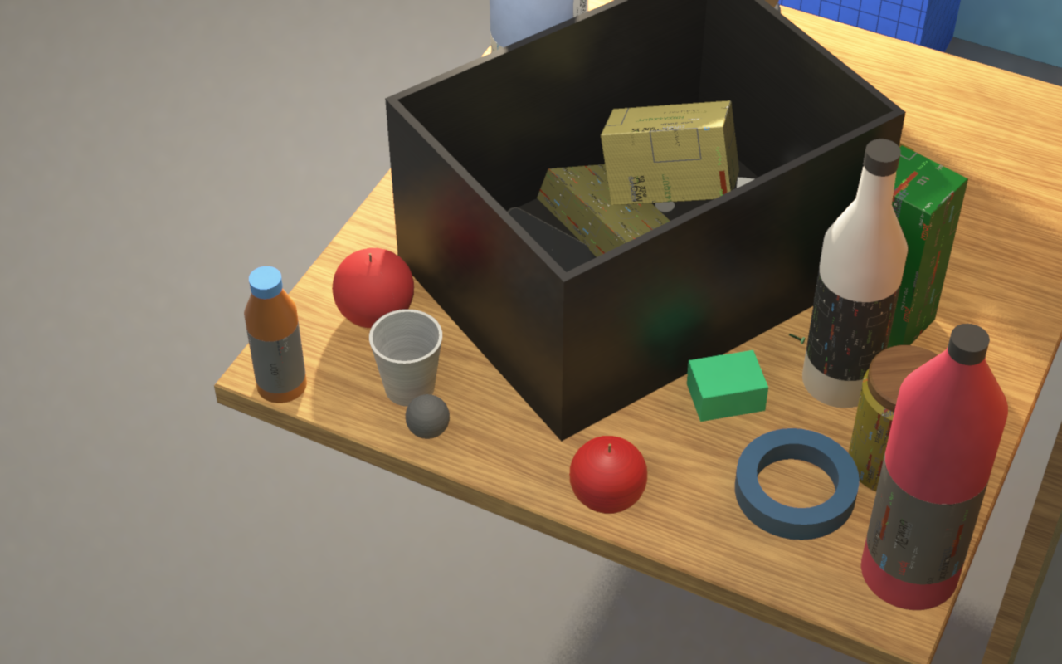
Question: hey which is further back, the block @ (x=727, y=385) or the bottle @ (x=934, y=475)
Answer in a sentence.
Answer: As for the block @ (x=727, y=385) and the bottle @ (x=934, y=475), the farther away is the block.

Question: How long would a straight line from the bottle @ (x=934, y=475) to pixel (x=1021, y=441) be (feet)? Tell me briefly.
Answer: Straight-line distance, the bottle @ (x=934, y=475) to pixel (x=1021, y=441): 4.0 ft.

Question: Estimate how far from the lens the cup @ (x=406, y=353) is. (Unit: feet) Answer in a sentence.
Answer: The depth of the cup @ (x=406, y=353) is 5.9 ft.

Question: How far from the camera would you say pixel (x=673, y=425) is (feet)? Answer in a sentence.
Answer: From where the picture was taken, pixel (x=673, y=425) is about 5.8 ft away.

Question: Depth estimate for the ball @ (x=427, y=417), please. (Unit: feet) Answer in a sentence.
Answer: The distance between the lens and the ball @ (x=427, y=417) is 5.6 ft.

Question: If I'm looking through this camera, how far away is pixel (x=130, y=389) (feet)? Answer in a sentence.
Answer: Pixel (x=130, y=389) has a depth from the camera of 8.8 ft.

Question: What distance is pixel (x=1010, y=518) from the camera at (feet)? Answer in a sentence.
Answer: The distance from the camera to pixel (x=1010, y=518) comes out to 8.3 ft.

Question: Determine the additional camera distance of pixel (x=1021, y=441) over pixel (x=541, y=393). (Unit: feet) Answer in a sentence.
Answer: The depth of pixel (x=1021, y=441) exceeds that of pixel (x=541, y=393) by 2.9 ft.

